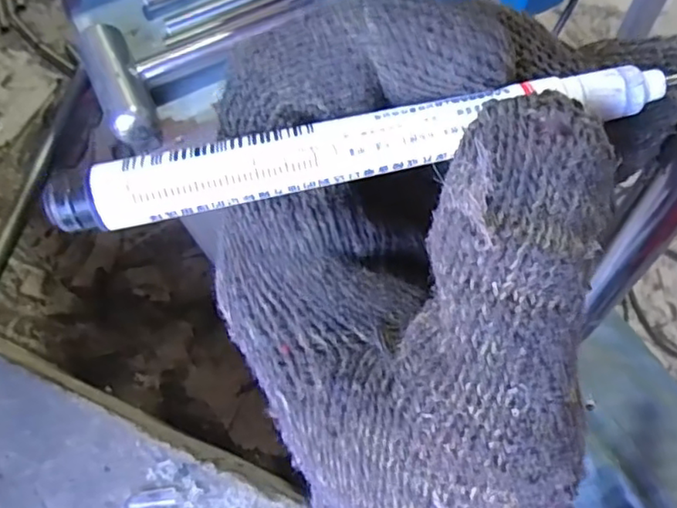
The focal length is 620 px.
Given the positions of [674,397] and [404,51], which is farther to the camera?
[674,397]

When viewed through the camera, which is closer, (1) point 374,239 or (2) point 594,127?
(2) point 594,127

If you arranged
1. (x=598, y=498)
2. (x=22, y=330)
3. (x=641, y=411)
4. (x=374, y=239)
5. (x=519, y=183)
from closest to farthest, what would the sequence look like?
(x=519, y=183) < (x=374, y=239) < (x=598, y=498) < (x=641, y=411) < (x=22, y=330)

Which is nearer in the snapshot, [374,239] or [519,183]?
[519,183]

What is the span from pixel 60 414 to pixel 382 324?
55.2 cm

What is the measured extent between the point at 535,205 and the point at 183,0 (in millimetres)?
524

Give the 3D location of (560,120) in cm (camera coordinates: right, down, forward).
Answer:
(3.7, -2.2, 10.1)

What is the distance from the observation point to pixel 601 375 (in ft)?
1.346

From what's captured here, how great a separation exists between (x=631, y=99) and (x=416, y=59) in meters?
0.042

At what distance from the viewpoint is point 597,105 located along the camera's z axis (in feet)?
0.369

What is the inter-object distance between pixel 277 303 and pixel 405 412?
3.2 centimetres

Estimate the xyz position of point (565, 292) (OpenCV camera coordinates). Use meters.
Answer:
(0.038, 0.006, 0.103)

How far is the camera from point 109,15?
0.552 m

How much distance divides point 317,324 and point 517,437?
0.042 metres

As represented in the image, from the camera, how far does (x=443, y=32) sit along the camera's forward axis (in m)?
0.107

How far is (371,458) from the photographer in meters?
0.120

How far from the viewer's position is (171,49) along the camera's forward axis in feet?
1.670

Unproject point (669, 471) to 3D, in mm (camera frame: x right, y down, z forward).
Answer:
(203, 133, 369)

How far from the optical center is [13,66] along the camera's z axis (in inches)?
46.66

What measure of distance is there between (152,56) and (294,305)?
439 millimetres

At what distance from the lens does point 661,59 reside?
0.129m

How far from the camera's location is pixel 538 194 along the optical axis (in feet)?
0.334

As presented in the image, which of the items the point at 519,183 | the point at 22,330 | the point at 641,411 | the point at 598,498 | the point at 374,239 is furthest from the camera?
the point at 22,330
